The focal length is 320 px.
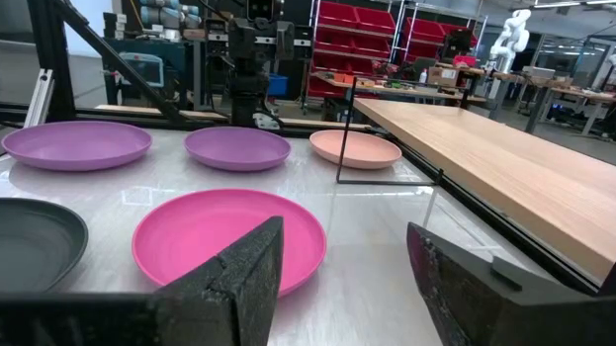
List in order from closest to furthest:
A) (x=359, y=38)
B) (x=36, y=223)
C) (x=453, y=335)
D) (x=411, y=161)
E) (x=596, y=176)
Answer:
(x=453, y=335)
(x=596, y=176)
(x=36, y=223)
(x=411, y=161)
(x=359, y=38)

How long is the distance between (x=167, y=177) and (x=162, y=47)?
226.0 centimetres

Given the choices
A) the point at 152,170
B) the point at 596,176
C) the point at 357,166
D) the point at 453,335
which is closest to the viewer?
the point at 453,335

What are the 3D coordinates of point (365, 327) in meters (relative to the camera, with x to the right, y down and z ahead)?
(0.050, 0.136, 0.279)

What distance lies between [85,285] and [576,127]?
6949 millimetres

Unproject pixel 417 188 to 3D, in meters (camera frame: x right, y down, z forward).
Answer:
(0.196, 0.027, 0.569)

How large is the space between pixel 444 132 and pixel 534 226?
0.170 meters

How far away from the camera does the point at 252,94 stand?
2.272 ft

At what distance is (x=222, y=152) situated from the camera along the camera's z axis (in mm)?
583

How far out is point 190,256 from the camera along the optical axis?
32.2 cm

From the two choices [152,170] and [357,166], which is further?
[357,166]

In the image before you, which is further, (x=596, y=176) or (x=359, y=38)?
(x=359, y=38)

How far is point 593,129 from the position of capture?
5.053m

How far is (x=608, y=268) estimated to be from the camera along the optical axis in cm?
15.9

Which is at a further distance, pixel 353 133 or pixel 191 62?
pixel 191 62

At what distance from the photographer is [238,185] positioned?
48.3cm

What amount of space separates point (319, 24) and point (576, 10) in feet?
13.159

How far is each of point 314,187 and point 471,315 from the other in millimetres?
449

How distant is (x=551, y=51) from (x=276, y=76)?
14.221ft

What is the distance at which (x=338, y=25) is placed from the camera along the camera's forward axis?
3.838 meters

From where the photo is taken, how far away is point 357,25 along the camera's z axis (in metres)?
3.901

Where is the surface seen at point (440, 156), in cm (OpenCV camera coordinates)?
(11.6, -1.4, 27.9)

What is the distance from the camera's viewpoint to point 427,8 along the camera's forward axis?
429.8 centimetres
